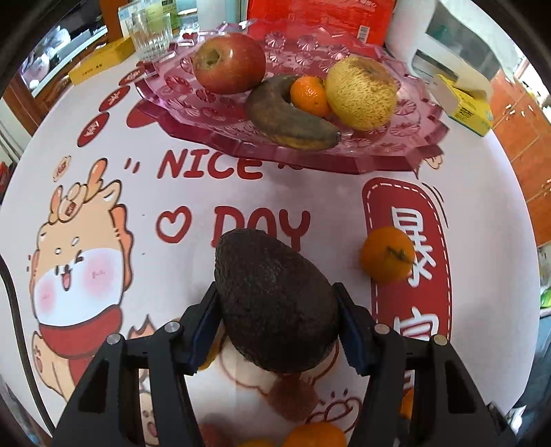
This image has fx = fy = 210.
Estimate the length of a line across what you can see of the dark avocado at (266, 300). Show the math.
True size ≈ 5.0 cm
Edge pixels: (221, 310), (332, 288)
Size in pixels = sqrt((332 - 221)^2 + (310 - 288)^2) = 113 px
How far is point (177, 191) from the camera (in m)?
0.153
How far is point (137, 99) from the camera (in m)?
0.194
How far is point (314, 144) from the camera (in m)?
0.123
